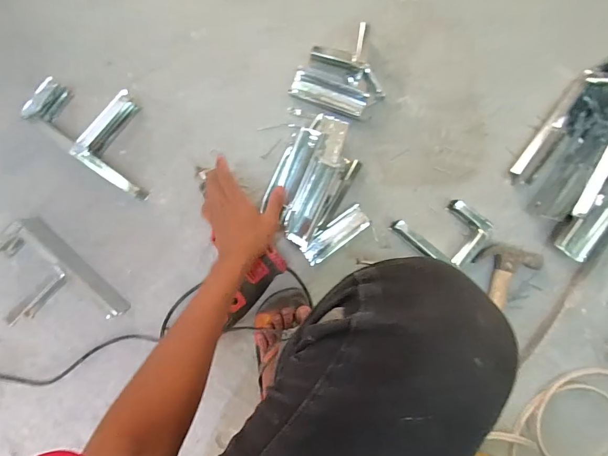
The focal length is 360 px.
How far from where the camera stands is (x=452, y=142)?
674mm

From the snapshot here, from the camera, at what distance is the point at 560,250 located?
2.156ft

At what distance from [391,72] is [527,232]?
0.407 metres

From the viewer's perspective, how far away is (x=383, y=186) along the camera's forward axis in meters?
0.670

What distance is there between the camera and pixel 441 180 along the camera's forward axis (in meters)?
0.680

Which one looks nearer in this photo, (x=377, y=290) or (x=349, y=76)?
(x=377, y=290)

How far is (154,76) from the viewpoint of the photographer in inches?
25.58

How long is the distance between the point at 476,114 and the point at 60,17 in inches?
30.47

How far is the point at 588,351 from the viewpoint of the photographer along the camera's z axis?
2.190 ft

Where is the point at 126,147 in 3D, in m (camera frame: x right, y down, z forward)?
(-0.322, -0.147, 0.650)

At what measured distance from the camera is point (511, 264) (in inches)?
26.35

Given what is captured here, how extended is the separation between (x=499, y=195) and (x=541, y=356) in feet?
1.014

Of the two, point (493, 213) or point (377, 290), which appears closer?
point (377, 290)

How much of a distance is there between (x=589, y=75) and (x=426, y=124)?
0.289 m

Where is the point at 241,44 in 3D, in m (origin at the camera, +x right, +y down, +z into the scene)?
(-0.116, -0.339, 0.662)

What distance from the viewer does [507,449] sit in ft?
2.164

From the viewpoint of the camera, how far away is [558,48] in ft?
2.259

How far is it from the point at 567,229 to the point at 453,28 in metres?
0.430

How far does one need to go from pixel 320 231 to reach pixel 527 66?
51.6 centimetres

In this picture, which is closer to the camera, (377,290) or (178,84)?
(377,290)

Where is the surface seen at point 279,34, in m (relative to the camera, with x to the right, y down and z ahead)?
(-0.045, -0.361, 0.666)
